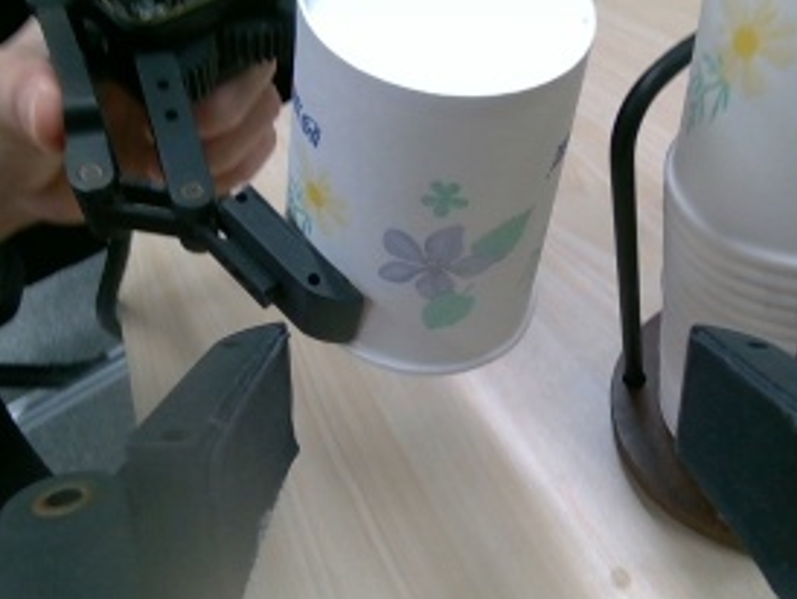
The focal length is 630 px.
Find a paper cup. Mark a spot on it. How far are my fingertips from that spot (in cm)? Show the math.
Where the fingertips would meet: at (478, 373), depth ≈ 11.2 cm
Paper cup: at (437, 59), depth ≈ 10.6 cm
Ahead = object depth − fingertip depth = 10.6 − 11.2 = -0.6 cm
Right of the fingertips ≈ -0.7 cm
Down from the fingertips ≈ -5.3 cm
Straight-line distance = √(ahead² + right² + down²) = √((-0.6)² + (-0.7)² + (-5.3)²) = 5.4 cm
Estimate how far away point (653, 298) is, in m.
0.274
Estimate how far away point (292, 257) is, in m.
0.140
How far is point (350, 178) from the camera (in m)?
0.121
